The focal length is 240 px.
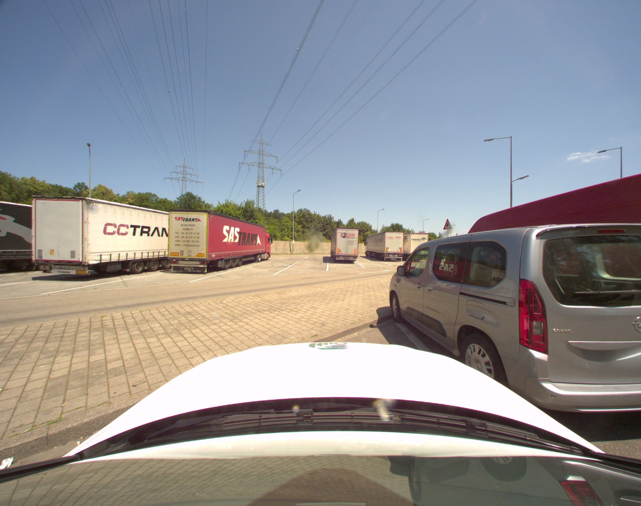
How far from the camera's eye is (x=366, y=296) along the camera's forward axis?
24.6ft

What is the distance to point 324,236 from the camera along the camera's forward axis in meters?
60.0

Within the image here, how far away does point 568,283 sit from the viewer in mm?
2190

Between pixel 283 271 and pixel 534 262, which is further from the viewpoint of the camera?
pixel 283 271

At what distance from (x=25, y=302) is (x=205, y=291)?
504 centimetres

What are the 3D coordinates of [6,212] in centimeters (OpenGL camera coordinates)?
(-1761, 211, -1325)

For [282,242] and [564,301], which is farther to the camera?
[282,242]

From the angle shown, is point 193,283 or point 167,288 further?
point 193,283

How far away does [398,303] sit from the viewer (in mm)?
5123

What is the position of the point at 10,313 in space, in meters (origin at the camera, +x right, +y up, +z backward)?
(-7.79, -1.52, -5.94)

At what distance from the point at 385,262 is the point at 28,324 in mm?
30102

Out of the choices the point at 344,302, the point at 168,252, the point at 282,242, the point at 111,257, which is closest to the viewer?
the point at 344,302

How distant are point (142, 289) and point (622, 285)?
42.1ft

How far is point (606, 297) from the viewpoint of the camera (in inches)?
77.6

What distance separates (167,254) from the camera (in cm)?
1723

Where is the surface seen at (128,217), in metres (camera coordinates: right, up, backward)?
(-11.28, 1.95, -13.78)

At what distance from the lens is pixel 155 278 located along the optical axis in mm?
13306

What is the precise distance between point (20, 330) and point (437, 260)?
283 inches

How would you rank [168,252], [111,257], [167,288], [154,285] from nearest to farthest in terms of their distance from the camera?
[167,288] < [154,285] < [111,257] < [168,252]

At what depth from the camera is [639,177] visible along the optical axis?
3.11 meters

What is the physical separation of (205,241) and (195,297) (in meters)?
7.70

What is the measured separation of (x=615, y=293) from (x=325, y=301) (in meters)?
5.45

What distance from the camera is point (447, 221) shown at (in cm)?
1693
